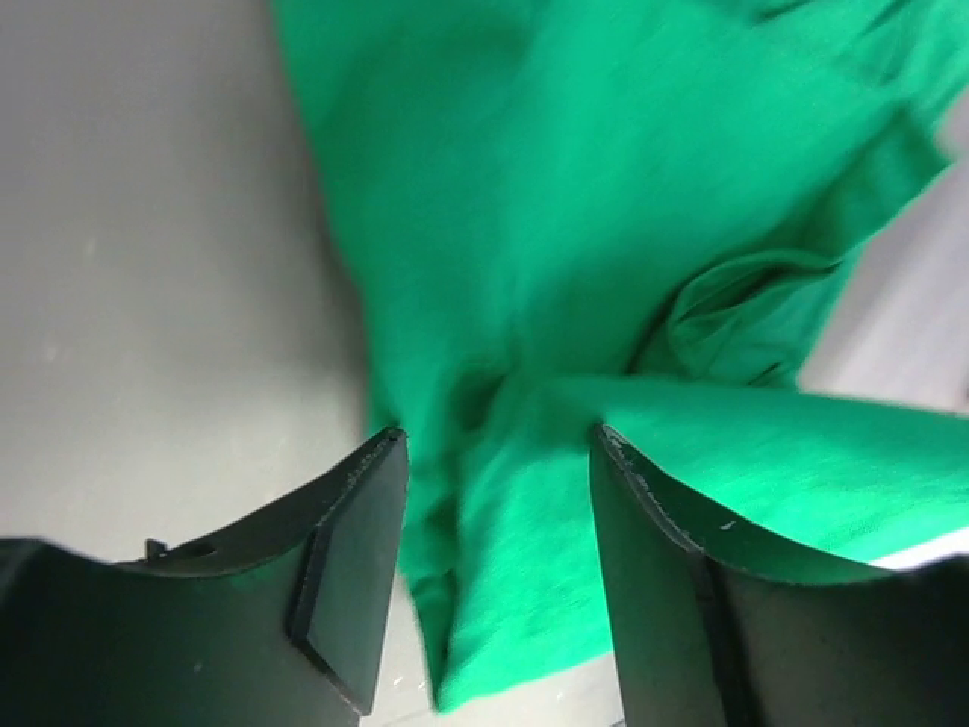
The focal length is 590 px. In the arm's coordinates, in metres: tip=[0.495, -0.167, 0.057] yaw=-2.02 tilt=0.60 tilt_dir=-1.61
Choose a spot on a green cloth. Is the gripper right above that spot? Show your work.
Green cloth: pixel (606, 227)
Where the gripper would land: (466, 407)
Gap right in the image ≈ 0.050 m
Gap up in the image ≈ 0.036 m
Image right, in the arm's axes = (cos(yaw), sin(yaw)) = (cos(-2.02), sin(-2.02)) = (-0.434, -0.901)
Image up, in the arm's axes = (-sin(yaw), cos(yaw)) = (0.901, -0.434)
Move = gap right · image right + gap up · image up = 0.050 · (-0.434, -0.901) + 0.036 · (0.901, -0.434) = (0.011, -0.061) m
Goal = tip + move = (0.495, -0.167) + (0.011, -0.061) = (0.506, -0.228) m
Distance to move = √(0.011² + (-0.061)²) = 0.062 m
Lined up (within 0.02 m)? 0.062 ≥ 0.02, so no
